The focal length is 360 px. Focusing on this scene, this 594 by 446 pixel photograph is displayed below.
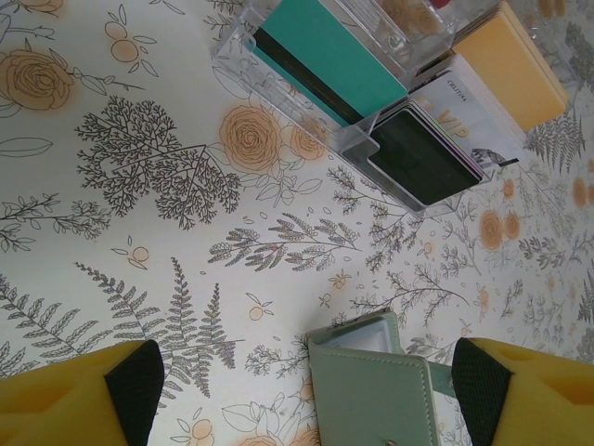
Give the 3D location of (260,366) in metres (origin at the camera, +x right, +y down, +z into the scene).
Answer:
(-0.024, 0.084, 0.213)

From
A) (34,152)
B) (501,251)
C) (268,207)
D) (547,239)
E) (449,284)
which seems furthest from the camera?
(547,239)

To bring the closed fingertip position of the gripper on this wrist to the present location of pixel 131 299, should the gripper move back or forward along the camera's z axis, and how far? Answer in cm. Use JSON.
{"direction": "forward", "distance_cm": 8.4}

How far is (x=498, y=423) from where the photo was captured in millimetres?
73

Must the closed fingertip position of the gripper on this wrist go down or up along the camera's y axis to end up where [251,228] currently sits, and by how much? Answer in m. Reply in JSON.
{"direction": "up", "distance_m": 0.032}

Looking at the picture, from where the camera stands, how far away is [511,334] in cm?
36.5

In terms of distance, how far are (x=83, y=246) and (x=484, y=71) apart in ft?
0.78

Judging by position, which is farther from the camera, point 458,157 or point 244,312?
point 458,157

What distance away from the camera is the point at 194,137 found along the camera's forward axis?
0.649 feet

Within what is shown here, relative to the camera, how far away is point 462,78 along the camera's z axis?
20.4 cm

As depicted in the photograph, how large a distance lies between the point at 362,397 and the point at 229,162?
0.495ft

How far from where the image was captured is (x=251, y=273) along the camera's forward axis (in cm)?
21.3

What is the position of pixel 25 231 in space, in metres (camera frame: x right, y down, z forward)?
(-0.120, 0.004, 0.156)

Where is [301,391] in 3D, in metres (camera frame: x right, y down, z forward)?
(0.001, 0.106, 0.227)

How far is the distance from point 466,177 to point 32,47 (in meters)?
0.25

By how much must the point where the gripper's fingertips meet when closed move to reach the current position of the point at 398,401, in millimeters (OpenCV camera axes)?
(48, 56, 89)

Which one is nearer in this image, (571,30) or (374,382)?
(374,382)

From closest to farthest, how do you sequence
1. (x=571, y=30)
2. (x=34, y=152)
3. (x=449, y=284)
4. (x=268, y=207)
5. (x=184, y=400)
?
(x=34, y=152)
(x=184, y=400)
(x=268, y=207)
(x=449, y=284)
(x=571, y=30)

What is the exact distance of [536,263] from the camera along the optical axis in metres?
0.40

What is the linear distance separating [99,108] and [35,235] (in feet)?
0.22

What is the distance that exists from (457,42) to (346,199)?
0.12m

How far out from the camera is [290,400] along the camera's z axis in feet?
0.73

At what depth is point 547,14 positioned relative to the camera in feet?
1.44

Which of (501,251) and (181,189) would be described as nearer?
(181,189)

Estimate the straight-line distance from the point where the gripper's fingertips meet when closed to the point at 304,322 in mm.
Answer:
141

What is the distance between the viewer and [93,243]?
17.0 centimetres

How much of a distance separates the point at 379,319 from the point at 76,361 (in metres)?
0.21
